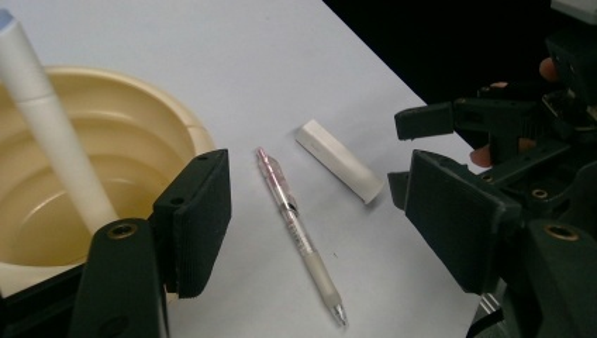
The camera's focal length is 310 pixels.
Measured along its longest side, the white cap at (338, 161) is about 8.8 centimetres.
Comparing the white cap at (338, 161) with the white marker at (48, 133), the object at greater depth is the white cap.
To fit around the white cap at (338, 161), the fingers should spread 2.5 centimetres.
